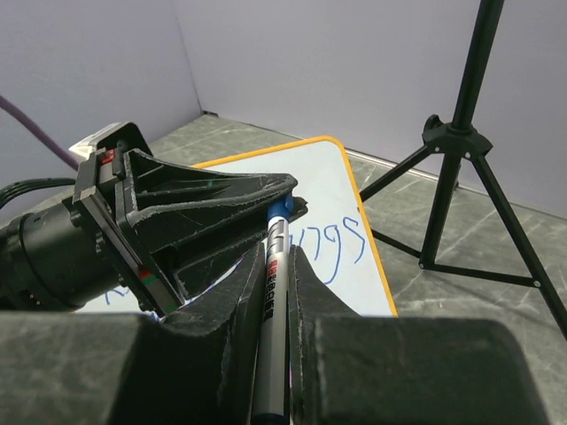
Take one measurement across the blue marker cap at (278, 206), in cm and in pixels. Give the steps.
Physical size: about 1.2 cm
Opposite edges: (269, 206), (292, 206)
Size in the image = 292 - 269 = 23 px
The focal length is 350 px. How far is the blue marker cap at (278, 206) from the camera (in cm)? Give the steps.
Distance from the camera = focal length * physical size / size in the image = 350 * 1.2 / 23 = 18.3 cm
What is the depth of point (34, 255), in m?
0.17
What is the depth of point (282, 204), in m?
0.18
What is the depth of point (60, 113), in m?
0.74
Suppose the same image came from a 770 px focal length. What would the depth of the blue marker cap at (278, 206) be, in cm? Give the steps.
Distance from the camera = focal length * physical size / size in the image = 770 * 1.2 / 23 = 40.2 cm
